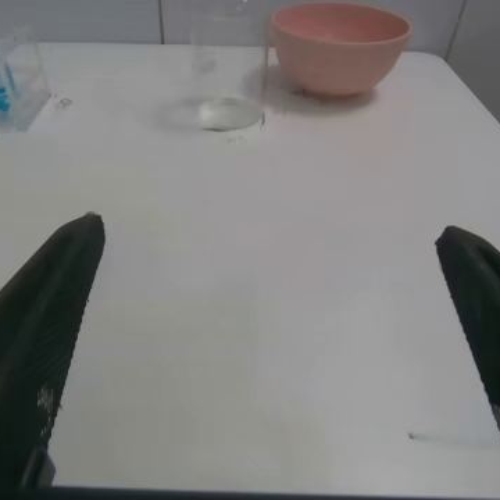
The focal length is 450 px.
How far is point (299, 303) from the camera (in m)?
0.289
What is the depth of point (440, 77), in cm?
56.9
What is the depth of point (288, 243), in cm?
33.0
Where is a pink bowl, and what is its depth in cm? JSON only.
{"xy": [336, 29], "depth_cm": 54.1}
